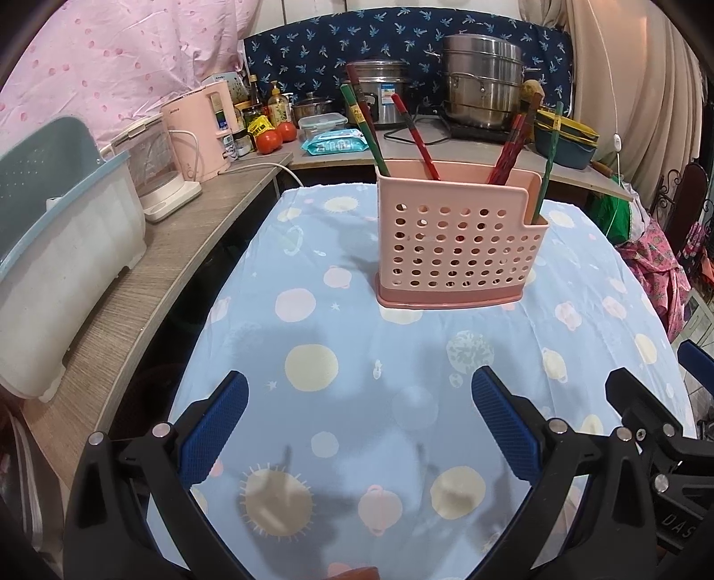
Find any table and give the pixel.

column 357, row 357

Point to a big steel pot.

column 484, row 85

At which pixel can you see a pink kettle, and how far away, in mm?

column 201, row 134, 511 millimetres

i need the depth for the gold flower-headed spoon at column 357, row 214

gold flower-headed spoon not visible

